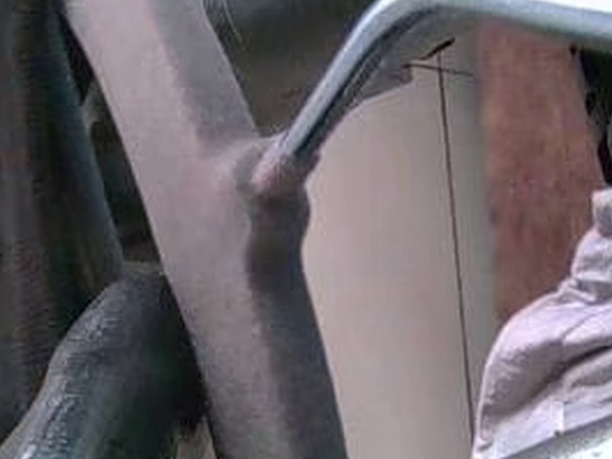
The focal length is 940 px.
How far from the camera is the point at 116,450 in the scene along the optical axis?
0.227 ft

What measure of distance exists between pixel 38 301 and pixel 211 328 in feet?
0.12

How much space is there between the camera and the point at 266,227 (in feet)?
0.27

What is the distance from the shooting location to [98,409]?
0.07 m

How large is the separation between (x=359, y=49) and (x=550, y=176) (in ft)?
2.71

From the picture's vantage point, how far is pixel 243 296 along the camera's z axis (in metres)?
0.08

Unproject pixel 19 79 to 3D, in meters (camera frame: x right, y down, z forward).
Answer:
(-0.037, -0.019, 0.121)

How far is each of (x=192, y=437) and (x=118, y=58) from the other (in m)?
0.04

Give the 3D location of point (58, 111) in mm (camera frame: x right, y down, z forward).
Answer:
(-32, -15, 121)

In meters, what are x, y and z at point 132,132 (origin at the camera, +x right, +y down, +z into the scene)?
(-0.017, -0.010, 0.094)

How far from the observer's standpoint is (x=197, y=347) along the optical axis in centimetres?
8.5

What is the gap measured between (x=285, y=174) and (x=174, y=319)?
17 millimetres

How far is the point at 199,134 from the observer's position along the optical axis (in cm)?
8.6

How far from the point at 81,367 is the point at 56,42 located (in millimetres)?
60

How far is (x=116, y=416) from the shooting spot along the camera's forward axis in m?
0.07

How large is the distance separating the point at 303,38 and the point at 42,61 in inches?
7.63

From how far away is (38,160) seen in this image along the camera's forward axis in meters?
0.11

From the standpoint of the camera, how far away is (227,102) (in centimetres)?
8.9
